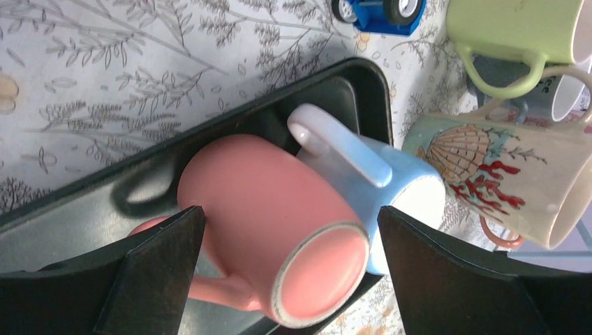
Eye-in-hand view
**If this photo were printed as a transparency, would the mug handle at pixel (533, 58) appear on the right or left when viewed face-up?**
right

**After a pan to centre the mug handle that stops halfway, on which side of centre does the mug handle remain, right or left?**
right

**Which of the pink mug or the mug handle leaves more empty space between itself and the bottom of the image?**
the mug handle

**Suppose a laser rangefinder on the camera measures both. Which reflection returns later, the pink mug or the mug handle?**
the mug handle

